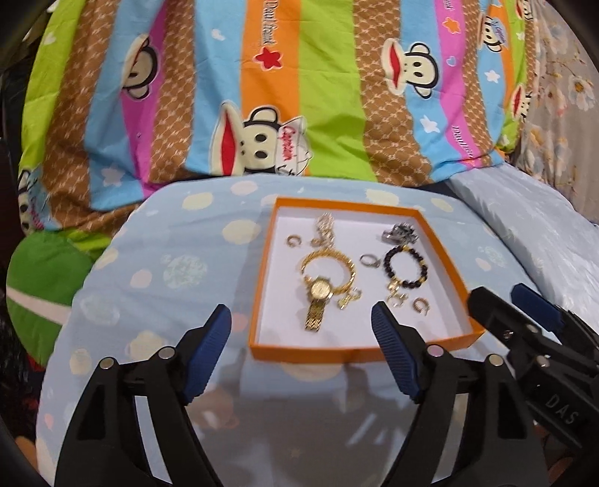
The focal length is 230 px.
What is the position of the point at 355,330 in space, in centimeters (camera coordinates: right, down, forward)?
(5.0, 7.7, 19.1)

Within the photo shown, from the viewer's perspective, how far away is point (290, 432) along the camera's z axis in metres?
0.122

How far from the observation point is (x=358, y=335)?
0.187 m

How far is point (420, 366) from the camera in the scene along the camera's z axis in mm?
65

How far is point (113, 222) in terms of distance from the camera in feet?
1.326

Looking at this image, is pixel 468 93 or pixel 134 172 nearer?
pixel 134 172

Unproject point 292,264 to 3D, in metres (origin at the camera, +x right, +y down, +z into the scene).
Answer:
(-0.008, 0.023, 0.249)

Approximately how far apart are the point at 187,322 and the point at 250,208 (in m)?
0.193

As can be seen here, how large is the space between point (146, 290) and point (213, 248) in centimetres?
9.5

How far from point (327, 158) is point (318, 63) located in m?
0.246

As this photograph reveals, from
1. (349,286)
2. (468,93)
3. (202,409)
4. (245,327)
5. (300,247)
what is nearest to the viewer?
(202,409)

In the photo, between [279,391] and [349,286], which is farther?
[349,286]

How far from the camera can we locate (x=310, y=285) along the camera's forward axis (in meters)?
0.209

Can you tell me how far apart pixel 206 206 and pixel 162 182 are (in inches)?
8.83

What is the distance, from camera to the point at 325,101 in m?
0.439

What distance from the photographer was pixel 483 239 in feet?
1.018

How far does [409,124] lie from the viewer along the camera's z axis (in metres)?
0.471

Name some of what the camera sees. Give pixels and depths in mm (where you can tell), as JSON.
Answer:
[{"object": "gold chain", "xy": [325, 225]}, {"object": "blue dotted cushion", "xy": [157, 270], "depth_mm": 227}, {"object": "gold watch", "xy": [320, 294], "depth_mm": 203}, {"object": "orange tray", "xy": [258, 300], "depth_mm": 181}, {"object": "beaded bracelet", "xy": [406, 268]}]
